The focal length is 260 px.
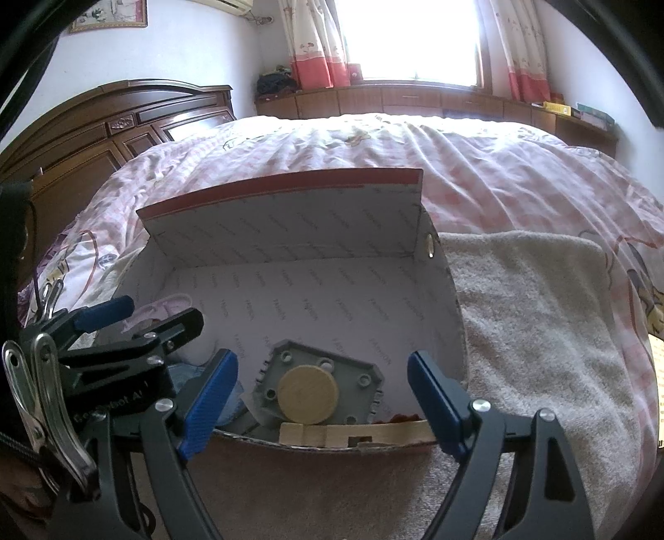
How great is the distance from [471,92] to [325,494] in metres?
2.541

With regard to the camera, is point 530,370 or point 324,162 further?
point 324,162

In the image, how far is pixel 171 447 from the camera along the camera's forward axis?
4.5cm

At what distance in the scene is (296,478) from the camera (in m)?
0.113

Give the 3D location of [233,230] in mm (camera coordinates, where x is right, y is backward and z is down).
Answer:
(-91, -223, -37)

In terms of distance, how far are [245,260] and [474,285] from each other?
220 mm

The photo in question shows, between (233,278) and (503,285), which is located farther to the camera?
(233,278)

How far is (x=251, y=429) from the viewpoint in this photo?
0.434 feet

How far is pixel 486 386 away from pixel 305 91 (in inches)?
97.33

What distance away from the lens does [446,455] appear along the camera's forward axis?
111mm

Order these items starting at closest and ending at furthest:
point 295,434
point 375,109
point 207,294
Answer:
point 295,434 → point 207,294 → point 375,109

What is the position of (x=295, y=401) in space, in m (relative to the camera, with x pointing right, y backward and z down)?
(-0.018, -0.115, 0.066)

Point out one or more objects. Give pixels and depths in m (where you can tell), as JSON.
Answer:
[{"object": "beige towel", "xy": [539, 332]}, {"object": "round wooden disc", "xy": [307, 393], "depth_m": 0.116}, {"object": "grey hexagonal plate", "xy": [351, 397], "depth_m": 0.121}]

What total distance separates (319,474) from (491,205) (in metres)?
0.315

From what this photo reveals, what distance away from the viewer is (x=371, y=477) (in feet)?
0.361

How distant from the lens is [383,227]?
0.203 meters

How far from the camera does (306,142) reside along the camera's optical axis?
0.445 m

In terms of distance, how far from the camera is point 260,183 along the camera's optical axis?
0.184m
